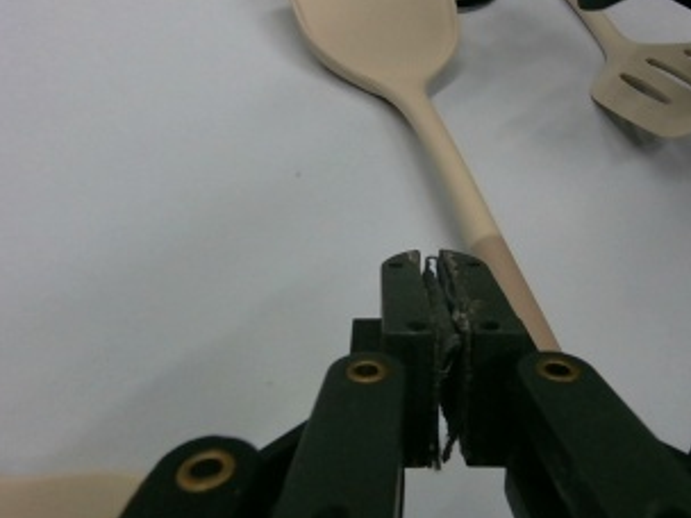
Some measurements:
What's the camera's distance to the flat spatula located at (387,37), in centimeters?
27.0
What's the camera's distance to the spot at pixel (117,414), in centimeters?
14.6
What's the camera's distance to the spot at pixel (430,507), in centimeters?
14.3
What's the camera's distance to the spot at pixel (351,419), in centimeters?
6.1
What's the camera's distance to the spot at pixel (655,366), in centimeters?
18.5
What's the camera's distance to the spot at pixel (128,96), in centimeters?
22.6
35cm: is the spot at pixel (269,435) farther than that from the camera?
nope
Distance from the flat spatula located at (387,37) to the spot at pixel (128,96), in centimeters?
13.7
